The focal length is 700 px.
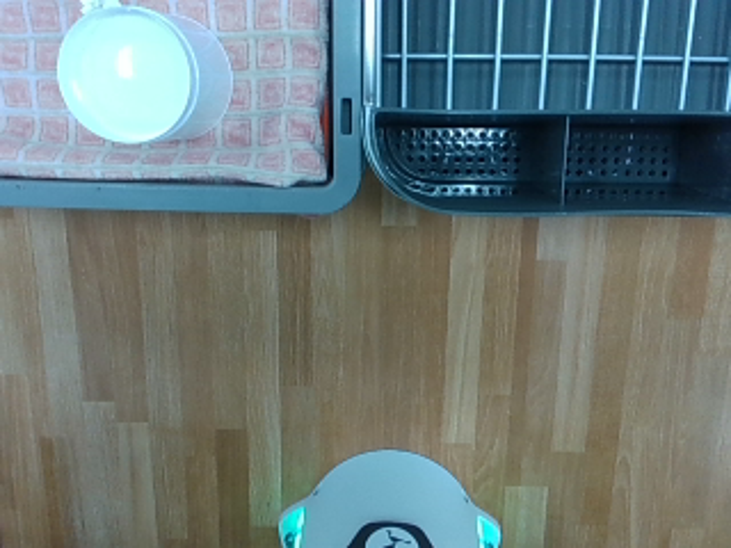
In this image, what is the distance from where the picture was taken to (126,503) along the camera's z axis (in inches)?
23.73

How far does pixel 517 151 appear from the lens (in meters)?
0.47

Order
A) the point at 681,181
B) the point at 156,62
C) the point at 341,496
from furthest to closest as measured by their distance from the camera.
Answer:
the point at 341,496 → the point at 681,181 → the point at 156,62

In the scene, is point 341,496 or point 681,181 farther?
point 341,496

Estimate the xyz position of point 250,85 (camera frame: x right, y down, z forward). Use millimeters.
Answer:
(-76, -112, 418)

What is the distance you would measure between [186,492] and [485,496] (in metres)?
0.25

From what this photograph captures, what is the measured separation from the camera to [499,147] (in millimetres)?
472

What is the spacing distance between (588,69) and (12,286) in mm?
459

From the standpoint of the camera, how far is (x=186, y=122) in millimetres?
355

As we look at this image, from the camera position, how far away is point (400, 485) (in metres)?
0.54

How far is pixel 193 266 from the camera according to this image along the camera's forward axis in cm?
54.7

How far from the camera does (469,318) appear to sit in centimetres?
55.5

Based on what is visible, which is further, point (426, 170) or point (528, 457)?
point (528, 457)

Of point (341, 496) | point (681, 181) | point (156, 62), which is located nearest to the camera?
point (156, 62)

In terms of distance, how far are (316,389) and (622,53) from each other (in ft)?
1.11

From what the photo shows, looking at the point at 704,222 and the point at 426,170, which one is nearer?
the point at 426,170

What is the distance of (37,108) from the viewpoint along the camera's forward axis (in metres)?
0.42

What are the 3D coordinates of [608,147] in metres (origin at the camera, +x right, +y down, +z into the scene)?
(0.155, -0.085, 0.472)

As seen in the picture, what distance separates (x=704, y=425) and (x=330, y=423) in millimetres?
308

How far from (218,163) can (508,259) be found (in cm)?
24.1

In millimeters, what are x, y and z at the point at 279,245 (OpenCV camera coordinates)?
(-75, -22, 542)

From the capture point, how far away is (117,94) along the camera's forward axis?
0.34 meters

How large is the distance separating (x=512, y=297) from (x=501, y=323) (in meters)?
0.02
